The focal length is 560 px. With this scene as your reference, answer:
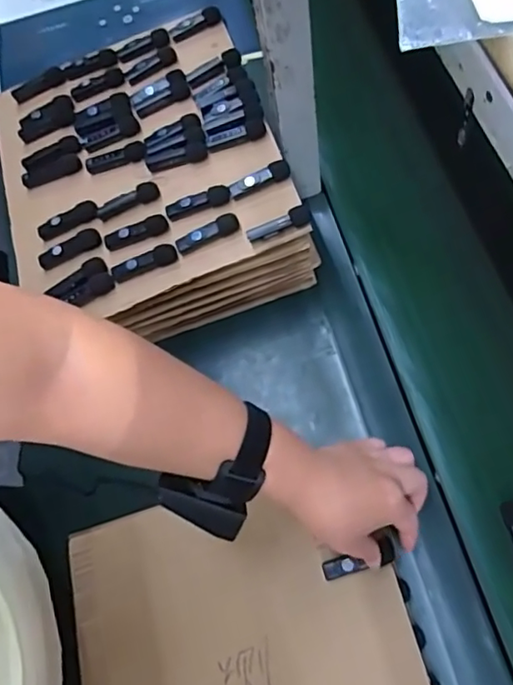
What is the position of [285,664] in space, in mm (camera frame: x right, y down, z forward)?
(27, 272, 514)

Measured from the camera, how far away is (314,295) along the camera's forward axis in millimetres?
642

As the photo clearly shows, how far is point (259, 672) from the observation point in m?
0.52

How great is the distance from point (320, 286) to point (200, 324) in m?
0.14

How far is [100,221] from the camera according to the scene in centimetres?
58.4

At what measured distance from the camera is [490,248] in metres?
0.72

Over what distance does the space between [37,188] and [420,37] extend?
21.44 inches

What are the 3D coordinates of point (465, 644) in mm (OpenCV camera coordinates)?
(188, 266, 515)

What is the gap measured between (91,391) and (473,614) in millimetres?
413

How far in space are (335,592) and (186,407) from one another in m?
0.26

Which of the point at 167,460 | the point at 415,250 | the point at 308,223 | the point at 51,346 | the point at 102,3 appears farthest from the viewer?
the point at 102,3

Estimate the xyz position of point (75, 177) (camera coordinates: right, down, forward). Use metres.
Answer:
(-0.198, -0.184, 0.618)

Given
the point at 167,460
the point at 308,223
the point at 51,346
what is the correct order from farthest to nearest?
1. the point at 308,223
2. the point at 167,460
3. the point at 51,346

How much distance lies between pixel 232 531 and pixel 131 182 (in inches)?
14.58

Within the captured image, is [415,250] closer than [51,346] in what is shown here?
No

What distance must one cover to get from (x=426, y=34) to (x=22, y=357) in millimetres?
257

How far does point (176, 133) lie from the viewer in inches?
22.97

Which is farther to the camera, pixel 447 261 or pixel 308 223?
pixel 447 261

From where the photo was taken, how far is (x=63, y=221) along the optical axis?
0.59 meters

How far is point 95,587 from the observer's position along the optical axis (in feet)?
1.85

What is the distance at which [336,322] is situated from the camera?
629 millimetres

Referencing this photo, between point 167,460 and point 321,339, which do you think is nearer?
point 167,460

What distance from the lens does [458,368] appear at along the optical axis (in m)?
0.76
